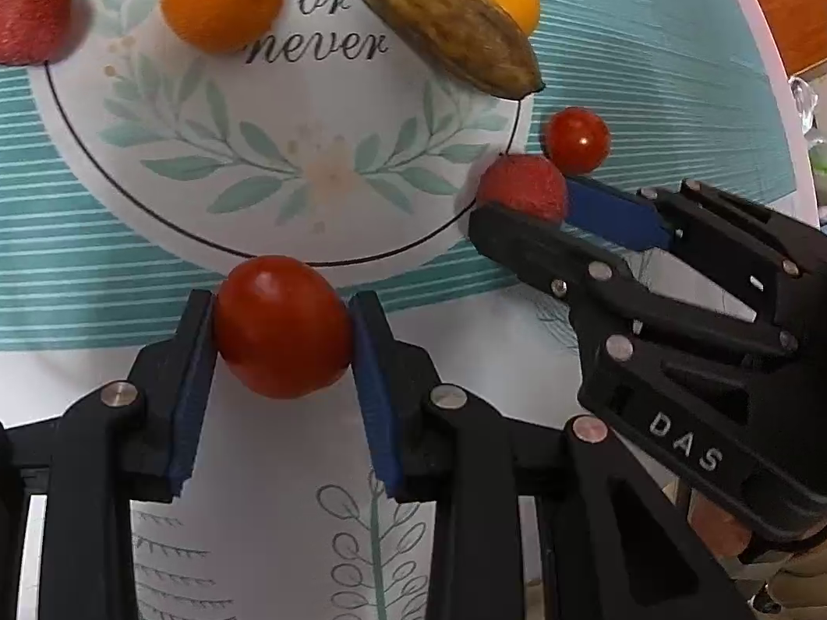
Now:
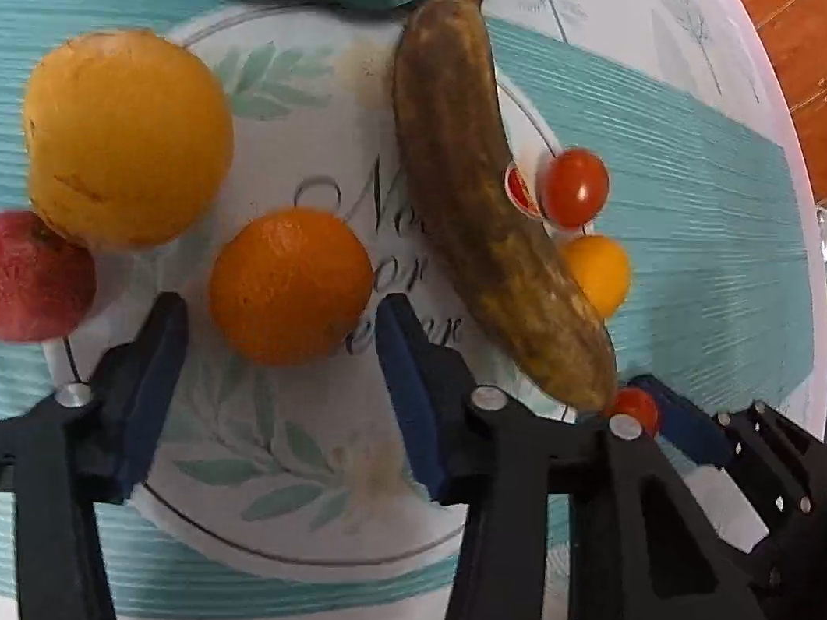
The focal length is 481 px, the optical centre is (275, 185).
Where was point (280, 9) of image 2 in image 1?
out of view
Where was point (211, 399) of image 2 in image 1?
[171, 102]
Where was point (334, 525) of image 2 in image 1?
[300, 219]
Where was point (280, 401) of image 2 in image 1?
[231, 101]
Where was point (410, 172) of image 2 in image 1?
out of view
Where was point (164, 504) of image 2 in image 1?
[134, 203]
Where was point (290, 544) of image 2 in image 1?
[260, 241]
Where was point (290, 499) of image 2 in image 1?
[253, 191]
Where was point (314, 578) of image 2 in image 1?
hidden
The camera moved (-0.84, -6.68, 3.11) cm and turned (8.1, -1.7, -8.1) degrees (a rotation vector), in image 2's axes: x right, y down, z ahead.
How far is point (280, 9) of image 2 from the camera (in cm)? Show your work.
Match in image 1: out of view, so can't triangulate
Depth by eye: about 16.8 cm
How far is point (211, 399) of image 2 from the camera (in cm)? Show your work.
Match in image 1: (171, 102)
Lens distortion: too large to triangulate
Depth by eye: about 12.1 cm
